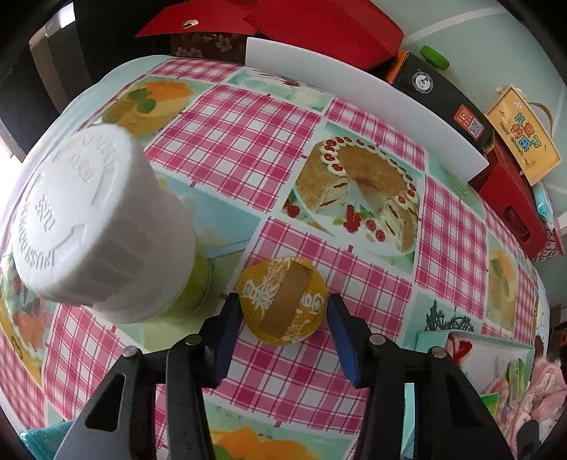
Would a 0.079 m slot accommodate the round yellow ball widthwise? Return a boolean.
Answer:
true
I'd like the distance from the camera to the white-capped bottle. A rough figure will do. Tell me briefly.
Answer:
0.03 m from the camera.
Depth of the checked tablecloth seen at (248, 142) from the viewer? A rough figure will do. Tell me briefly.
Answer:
It's 0.16 m away.
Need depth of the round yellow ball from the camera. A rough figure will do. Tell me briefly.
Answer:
The camera is 0.11 m from the round yellow ball.
